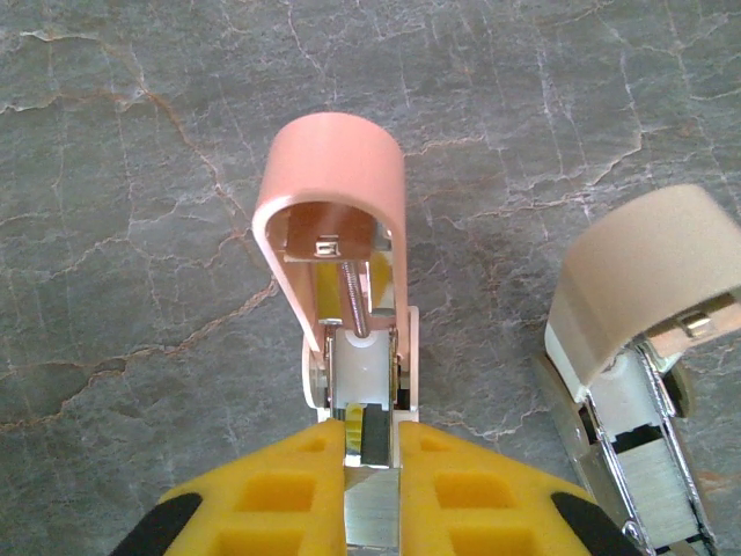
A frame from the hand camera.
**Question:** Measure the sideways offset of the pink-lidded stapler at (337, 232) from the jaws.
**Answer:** 0.2 inches left.

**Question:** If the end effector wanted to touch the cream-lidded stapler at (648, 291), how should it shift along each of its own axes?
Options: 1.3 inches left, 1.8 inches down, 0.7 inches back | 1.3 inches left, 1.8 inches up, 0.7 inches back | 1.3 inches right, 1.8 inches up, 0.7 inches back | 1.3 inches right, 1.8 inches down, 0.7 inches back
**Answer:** 1.3 inches right, 1.8 inches up, 0.7 inches back

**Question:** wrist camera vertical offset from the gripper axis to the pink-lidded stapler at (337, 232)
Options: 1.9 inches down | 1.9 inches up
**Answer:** 1.9 inches up

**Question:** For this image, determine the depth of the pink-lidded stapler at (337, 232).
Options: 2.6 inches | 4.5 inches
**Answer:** 2.6 inches

